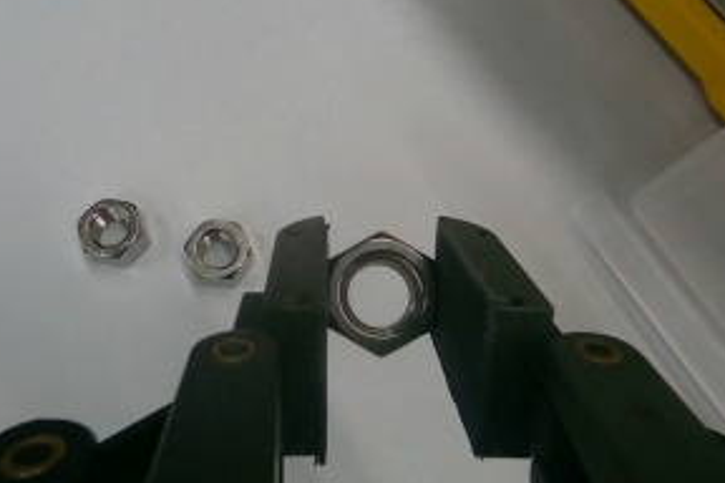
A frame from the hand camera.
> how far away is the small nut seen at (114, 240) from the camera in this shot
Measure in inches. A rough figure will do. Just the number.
8
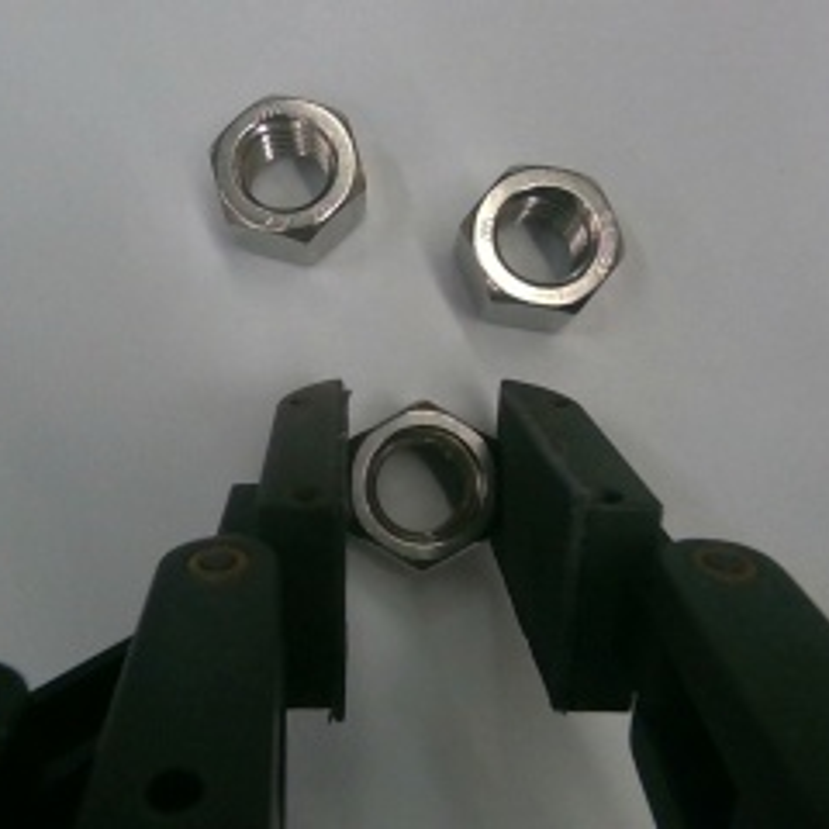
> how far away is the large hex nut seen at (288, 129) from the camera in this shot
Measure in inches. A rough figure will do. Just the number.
4
